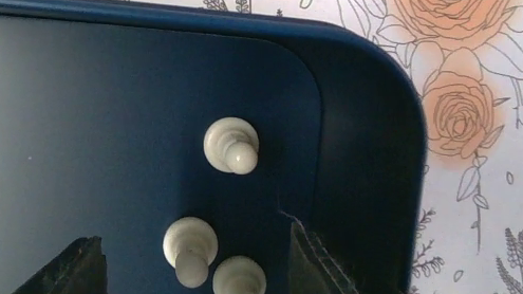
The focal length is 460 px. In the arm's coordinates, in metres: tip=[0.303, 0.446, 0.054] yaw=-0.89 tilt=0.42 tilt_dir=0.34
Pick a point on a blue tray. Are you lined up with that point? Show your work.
Blue tray: at (171, 17)
Spot straight below the gripper: (190, 209)
Gap right in the image ≈ -0.007 m
Gap up in the image ≈ 0.049 m
Image right, in the arm's axes = (cos(yaw), sin(yaw)) = (cos(-0.89), sin(-0.89)) = (0.629, -0.777)
Image up, in the arm's axes = (-sin(yaw), cos(yaw)) = (0.777, 0.629)
Move = gap right * image right + gap up * image up = -0.007 * (0.629, -0.777) + 0.049 * (0.777, 0.629) = (0.034, 0.036) m
Target = tip + move = (0.303, 0.446) + (0.034, 0.036) = (0.337, 0.482) m
Distance to move = sqrt(0.034^2 + 0.036^2) = 0.050 m
Lined up (within 0.02 m)? 0.050 >= 0.02, so no
